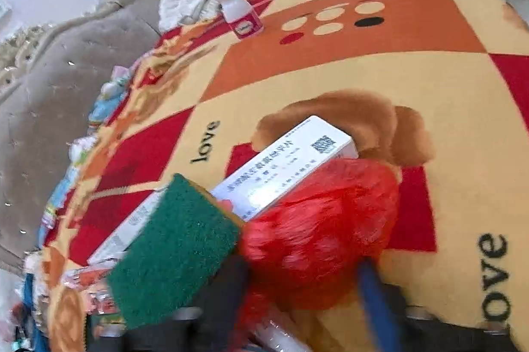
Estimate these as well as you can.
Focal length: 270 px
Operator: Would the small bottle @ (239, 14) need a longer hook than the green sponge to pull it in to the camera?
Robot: Yes
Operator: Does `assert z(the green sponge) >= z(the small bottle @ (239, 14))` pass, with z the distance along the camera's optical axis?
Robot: No
